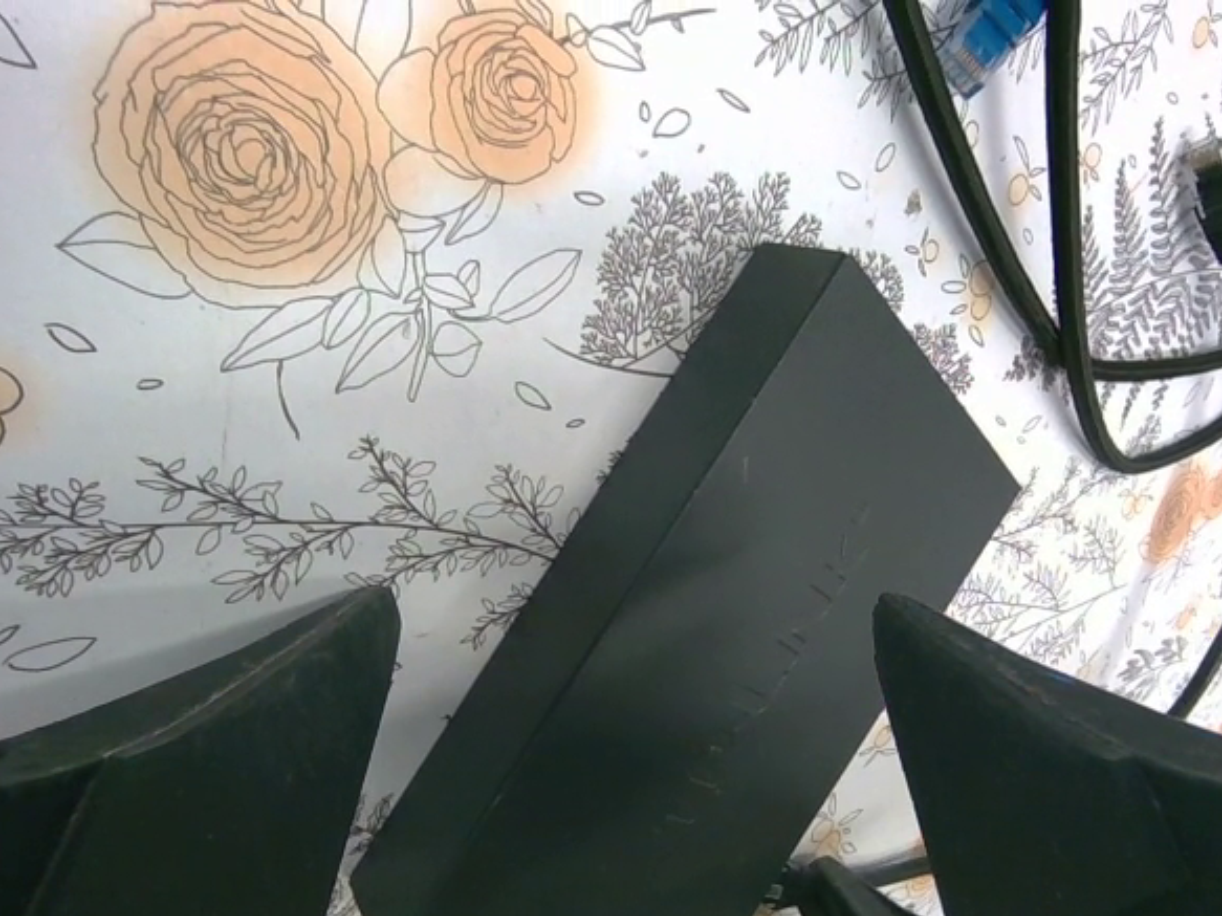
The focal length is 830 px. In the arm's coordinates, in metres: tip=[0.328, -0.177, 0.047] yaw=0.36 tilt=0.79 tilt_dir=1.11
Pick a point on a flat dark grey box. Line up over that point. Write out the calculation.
Flat dark grey box: at (699, 650)
Going straight down, the gripper lands at: (608, 594)
Error right in the image ~ 0.019 m
Error up in the image ~ -0.016 m
Image right, in the arm's axes = (cos(yaw), sin(yaw)) = (cos(0.36), sin(0.36)) = (0.936, 0.352)
Image up, in the arm's axes = (-sin(yaw), cos(yaw)) = (-0.352, 0.936)
Move = error right * image right + error up * image up = 0.019 * (0.936, 0.352) + (-0.016) * (-0.352, 0.936) = (0.023, -0.008) m
New position = tip + move = (0.328, -0.177) + (0.023, -0.008) = (0.351, -0.185) m
Distance to move = sqrt(0.023**2 + (-0.008)**2) = 0.024 m
Lined up before moving (within 0.02 m)? 0.024 >= 0.02, so no
